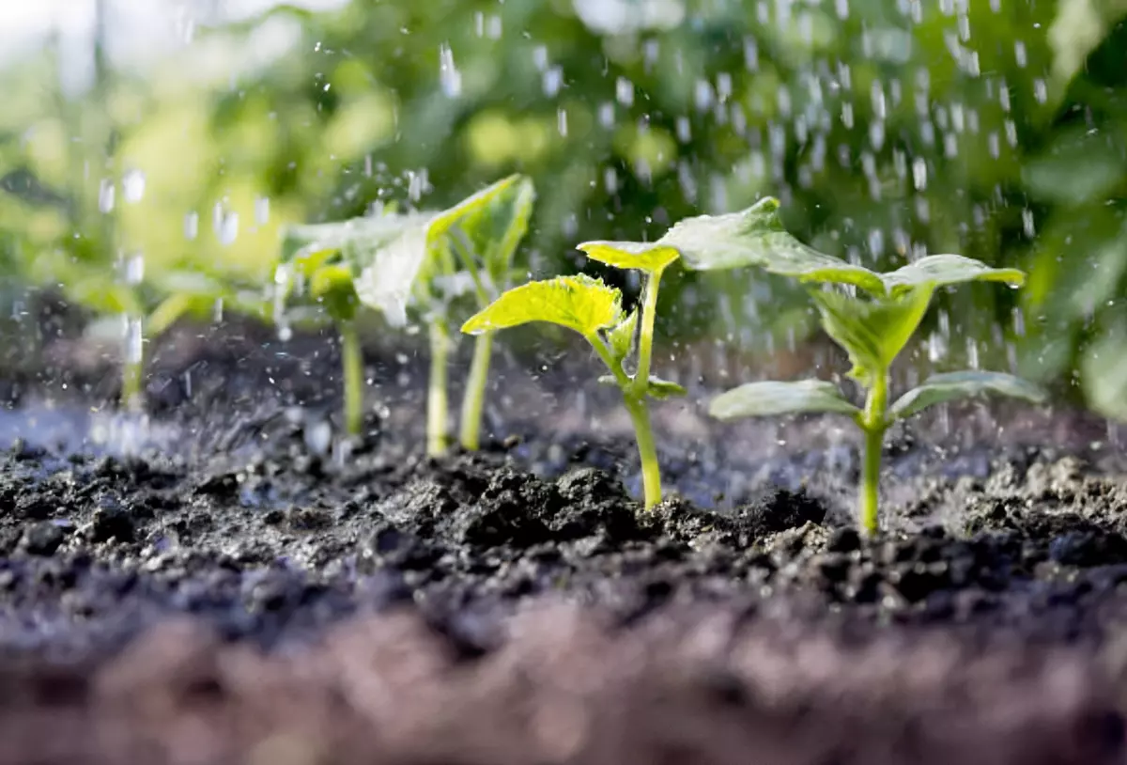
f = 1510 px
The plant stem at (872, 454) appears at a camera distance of 44.5 centimeters.
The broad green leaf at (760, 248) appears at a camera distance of 41.7 centimeters.
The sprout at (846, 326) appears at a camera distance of 43.4 centimeters.
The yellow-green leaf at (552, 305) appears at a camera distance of 44.4 centimeters.
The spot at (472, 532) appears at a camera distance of 42.3 centimeters.
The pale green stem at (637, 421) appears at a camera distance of 46.8 centimeters.
